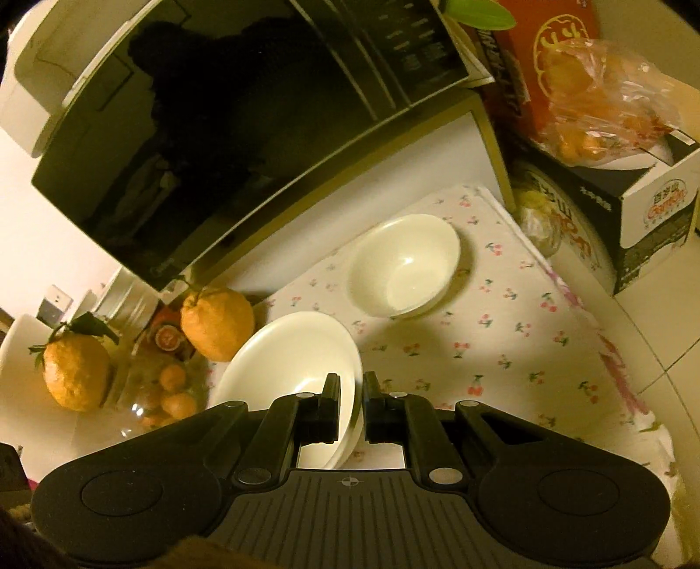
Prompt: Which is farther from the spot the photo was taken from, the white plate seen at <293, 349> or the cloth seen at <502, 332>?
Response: The cloth.

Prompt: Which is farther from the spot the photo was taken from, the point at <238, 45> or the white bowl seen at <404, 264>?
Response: The white bowl seen at <404, 264>.

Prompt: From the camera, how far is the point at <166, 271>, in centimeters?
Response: Approx. 35.7 cm.

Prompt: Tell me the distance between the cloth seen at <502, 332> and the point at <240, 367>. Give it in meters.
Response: Approx. 0.197 m.

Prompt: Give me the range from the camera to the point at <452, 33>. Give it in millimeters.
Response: Approx. 235 mm.

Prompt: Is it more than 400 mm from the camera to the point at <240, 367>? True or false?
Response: False.

